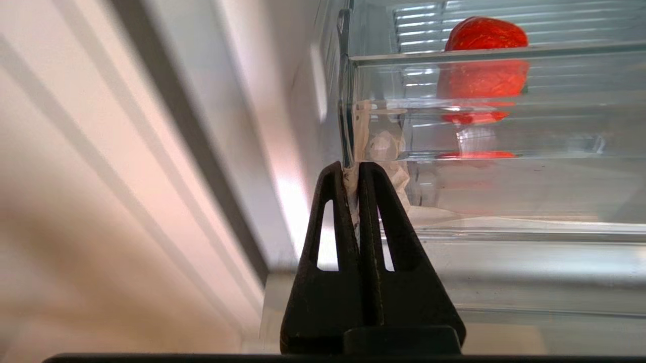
Input: distance from camera to the point at (176, 122)? No need to be exact.
Output: 210 millimetres
Input: What's the depth to the point at (122, 113)? No need to be exact.
Output: 211 millimetres
Input: Which is farther from the spot the photo was taken from, the point at (42, 81) or the point at (170, 270)?
Output: the point at (170, 270)
Input: Can you tell how far the point at (84, 45) is from the camera? No need to be exact.
Output: 175 millimetres
Input: Tell me the distance from the viewpoint to the point at (121, 69). No need to be exact.
Output: 186 millimetres
Input: please estimate depth for the point at (71, 45)
No need to be exact.
Output: 176 millimetres
